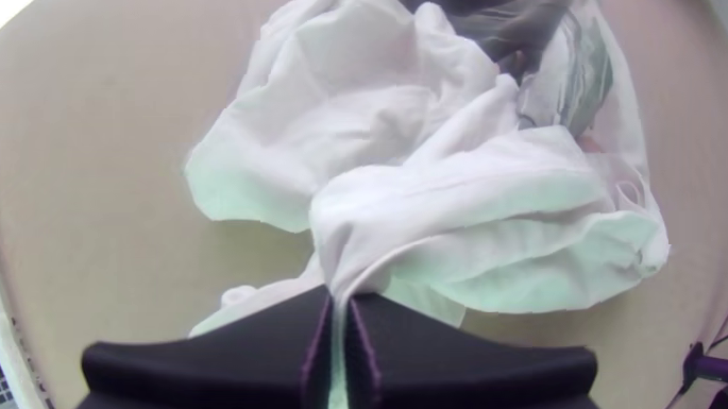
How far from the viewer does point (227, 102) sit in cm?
25.1

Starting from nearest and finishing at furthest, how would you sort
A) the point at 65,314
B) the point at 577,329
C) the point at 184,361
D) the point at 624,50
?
the point at 184,361 → the point at 65,314 → the point at 577,329 → the point at 624,50

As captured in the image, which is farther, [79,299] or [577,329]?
[577,329]

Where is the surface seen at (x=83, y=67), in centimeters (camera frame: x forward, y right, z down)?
(23.7, -24.6, -12.2)

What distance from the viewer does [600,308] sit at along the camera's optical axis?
0.887 feet

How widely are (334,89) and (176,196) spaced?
0.134m

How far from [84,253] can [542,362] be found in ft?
0.980

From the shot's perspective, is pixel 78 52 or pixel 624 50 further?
pixel 624 50

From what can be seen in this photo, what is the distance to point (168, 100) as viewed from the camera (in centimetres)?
24.5

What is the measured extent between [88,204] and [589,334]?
43.1 centimetres

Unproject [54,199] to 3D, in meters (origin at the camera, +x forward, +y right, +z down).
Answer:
(0.221, -0.252, -0.003)

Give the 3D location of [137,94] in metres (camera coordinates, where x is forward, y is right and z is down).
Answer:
(0.242, -0.179, -0.088)

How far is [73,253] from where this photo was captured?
0.219m

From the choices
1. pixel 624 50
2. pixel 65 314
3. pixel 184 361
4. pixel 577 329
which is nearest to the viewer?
pixel 184 361

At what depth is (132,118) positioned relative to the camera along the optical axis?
239 millimetres

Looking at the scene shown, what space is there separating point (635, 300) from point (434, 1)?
33.0 centimetres

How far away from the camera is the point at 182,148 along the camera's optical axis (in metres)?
0.242

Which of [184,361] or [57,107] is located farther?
[57,107]

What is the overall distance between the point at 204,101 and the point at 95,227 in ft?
0.430

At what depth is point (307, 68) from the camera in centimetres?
21.4

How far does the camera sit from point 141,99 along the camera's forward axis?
9.53 inches

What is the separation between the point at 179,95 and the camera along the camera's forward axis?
0.246m

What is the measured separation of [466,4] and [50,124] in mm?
373
